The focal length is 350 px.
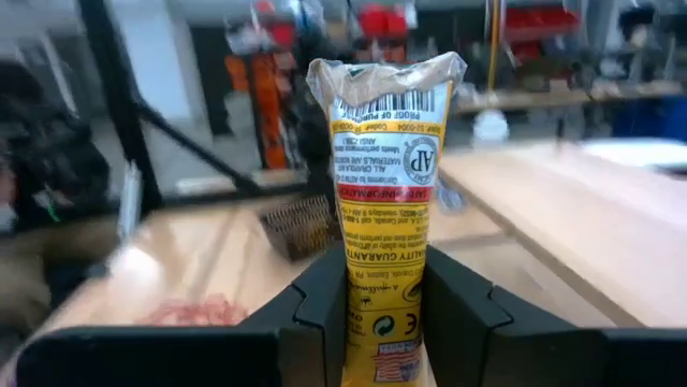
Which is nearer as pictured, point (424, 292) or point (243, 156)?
point (424, 292)

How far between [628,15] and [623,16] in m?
0.04

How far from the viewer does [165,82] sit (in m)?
3.83

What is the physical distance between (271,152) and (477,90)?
62.38 inches

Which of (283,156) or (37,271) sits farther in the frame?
(283,156)

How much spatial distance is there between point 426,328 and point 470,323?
0.03 metres

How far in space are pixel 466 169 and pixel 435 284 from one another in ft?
1.11

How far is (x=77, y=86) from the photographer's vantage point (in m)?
3.52

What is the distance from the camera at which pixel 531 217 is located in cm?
27.8

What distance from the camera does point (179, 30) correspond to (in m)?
3.43

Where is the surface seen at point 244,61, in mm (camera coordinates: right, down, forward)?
(-702, -932, 2412)

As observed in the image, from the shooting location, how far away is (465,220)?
0.59 metres

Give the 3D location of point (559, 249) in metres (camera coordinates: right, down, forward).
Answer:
(0.144, 0.036, 0.230)

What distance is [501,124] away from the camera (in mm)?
622

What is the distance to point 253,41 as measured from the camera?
7.648 ft

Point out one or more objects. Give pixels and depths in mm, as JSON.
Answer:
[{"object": "yellow packet", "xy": [383, 215], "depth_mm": 82}]

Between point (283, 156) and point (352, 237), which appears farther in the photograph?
point (283, 156)

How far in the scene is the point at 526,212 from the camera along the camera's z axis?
287 millimetres
